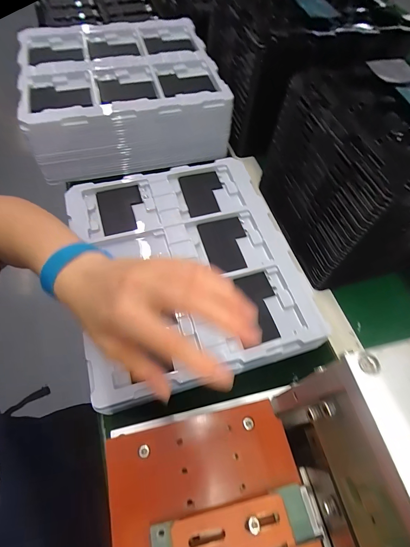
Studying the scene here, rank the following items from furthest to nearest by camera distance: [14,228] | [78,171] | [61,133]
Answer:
[78,171]
[61,133]
[14,228]

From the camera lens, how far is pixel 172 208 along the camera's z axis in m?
0.449

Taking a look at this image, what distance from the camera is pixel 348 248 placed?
1.174 ft

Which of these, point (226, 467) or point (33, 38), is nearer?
point (226, 467)

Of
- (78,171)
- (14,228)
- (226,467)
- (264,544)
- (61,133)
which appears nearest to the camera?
(264,544)

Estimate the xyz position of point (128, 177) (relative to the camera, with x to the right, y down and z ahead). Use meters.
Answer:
(-0.118, -0.148, 0.471)

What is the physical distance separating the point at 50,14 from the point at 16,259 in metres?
0.791

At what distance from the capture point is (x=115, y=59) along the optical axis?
1.723 ft

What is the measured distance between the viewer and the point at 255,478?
0.231 m

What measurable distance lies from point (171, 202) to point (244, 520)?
1.230ft

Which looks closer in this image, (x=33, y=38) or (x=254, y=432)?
(x=254, y=432)

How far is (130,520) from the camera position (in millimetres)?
213

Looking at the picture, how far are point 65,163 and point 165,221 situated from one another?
202 millimetres

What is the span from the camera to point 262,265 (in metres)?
0.405

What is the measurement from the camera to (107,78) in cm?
52.1

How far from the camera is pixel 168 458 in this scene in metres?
0.236

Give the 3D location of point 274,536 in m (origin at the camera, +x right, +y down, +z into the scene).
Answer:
(0.046, 0.175, 0.204)

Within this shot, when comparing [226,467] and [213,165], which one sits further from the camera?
[213,165]

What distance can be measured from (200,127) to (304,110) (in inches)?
6.98

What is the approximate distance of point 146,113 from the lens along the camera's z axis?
17.88 inches

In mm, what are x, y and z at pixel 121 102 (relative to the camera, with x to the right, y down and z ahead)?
(-127, -260, 466)

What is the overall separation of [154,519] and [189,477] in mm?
34

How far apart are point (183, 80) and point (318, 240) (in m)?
0.379
